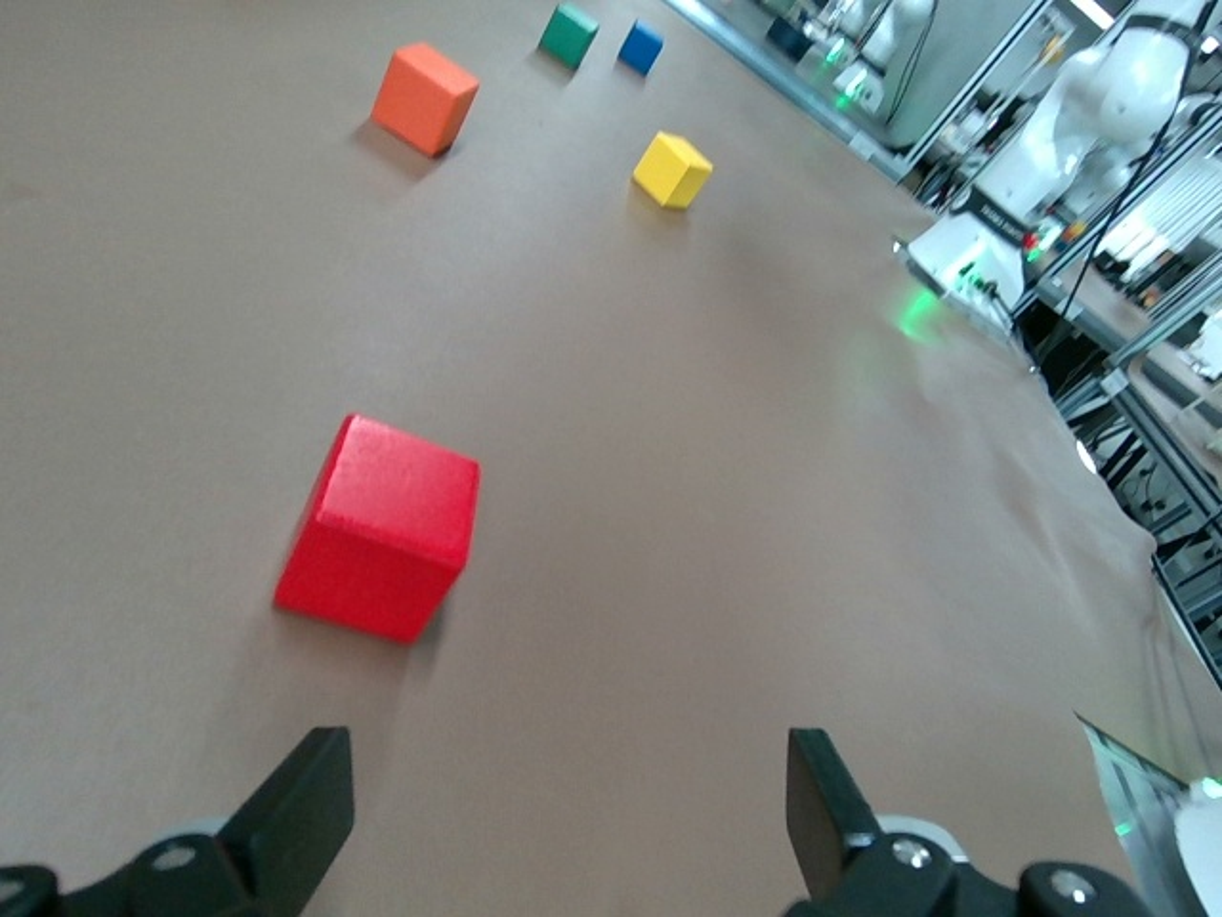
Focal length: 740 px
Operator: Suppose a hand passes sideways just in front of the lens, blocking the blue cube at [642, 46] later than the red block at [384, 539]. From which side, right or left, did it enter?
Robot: left
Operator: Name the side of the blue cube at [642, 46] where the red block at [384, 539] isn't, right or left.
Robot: right
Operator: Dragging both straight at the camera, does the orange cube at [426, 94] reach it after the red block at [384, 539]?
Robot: yes
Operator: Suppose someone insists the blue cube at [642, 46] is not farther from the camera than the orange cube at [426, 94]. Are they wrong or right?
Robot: wrong
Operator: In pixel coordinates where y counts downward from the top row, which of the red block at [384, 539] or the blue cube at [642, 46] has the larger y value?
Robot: the red block
